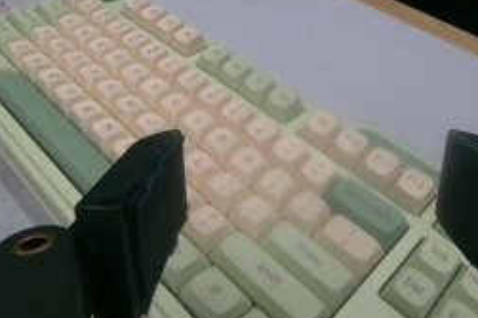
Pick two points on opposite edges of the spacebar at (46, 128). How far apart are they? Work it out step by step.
Actual size ≈ 1.8 cm
Endpoints: (34, 140), (62, 114)
Size in the image = √((62 - 34)² + (140 - 114)²) = 38 px
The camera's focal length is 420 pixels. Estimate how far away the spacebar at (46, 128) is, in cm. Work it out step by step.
Distance from the camera = focal length × actual size / size in the image = 420 × 1.8 / 38 = 19.9 cm
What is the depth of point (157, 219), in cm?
7.9
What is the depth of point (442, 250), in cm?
17.3
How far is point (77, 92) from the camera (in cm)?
22.3
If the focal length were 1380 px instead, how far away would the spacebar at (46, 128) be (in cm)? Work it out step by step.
Distance from the camera = focal length × actual size / size in the image = 1380 × 1.8 / 38 = 65.4 cm
